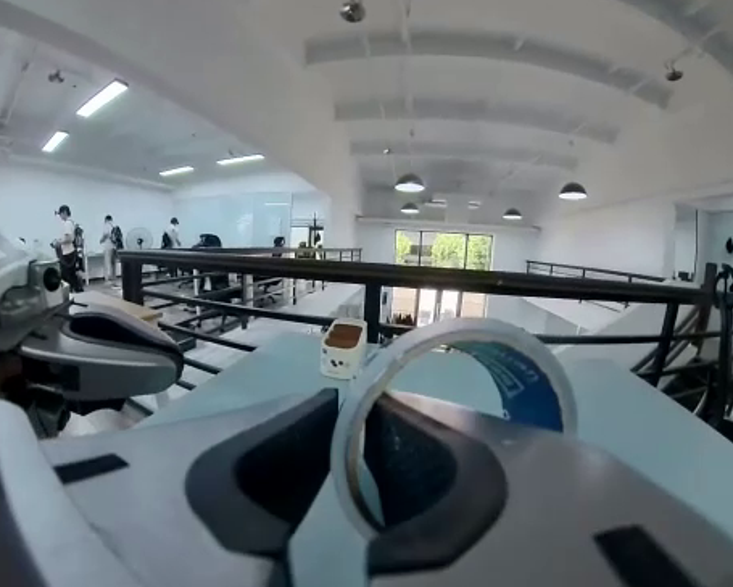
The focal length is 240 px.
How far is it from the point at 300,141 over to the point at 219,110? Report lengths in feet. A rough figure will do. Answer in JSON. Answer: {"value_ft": 5}
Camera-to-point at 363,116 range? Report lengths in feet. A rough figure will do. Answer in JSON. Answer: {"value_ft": 12}
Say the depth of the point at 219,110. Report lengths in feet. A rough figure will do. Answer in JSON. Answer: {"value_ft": 5}
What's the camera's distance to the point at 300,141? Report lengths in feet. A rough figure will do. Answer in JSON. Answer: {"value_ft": 9}
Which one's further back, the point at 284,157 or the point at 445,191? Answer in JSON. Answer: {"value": "point at 445,191"}
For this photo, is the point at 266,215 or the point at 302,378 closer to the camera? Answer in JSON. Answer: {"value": "point at 302,378"}
